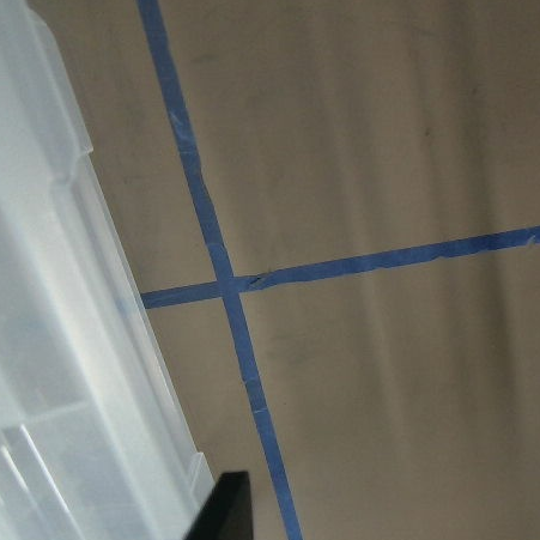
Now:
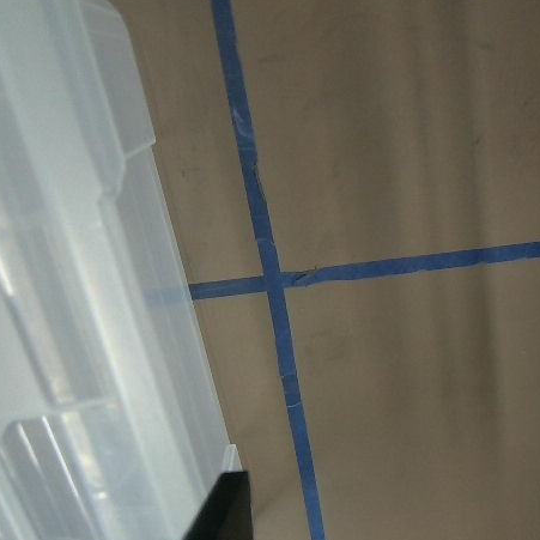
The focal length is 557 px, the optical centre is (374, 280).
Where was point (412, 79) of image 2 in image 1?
[354, 71]
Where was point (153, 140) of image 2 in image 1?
[91, 149]
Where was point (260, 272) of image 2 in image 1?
[212, 277]
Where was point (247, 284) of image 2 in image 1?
[200, 290]
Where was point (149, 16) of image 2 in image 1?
[75, 21]
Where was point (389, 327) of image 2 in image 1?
[351, 327]
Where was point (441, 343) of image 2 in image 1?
[405, 341]
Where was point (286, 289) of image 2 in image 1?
[242, 293]
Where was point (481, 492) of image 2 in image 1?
[459, 490]
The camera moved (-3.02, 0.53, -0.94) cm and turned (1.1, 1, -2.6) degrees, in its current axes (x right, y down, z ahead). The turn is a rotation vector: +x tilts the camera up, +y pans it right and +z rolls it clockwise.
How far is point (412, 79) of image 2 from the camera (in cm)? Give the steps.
Same point in image 1: (354, 71)
Lens distortion: small
Corrected for the turn = (354, 71) rotated by (-1.1, -1, 2.6) degrees = (354, 82)
Parallax in x = 354 - 412 = -58 px
Pixels from centre = 354 - 374 = -20 px
Depth = (focal length * move right - pixels from centre * move ahead) / parallax = (557 * (-3.02) - (-20) * (-0.94)) / (-58) = (-1682.14 - 18.8) / (-58) = -1700.94 / (-58) = 29.3 cm
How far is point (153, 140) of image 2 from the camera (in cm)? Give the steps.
Same point in image 1: (91, 149)
Lens distortion: small
Corrected for the turn = (91, 149) rotated by (-1.1, -1, 2.6) degrees = (86, 146)
Parallax in x = 86 - 153 = -67 px
Pixels from centre = 86 - 374 = -288 px
Depth = (focal length * move right - pixels from centre * move ahead) / parallax = (557 * (-3.02) - (-288) * (-0.94)) / (-67) = (-1682.14 - 270.72) / (-67) = -1952.86 / (-67) = 29.1 cm
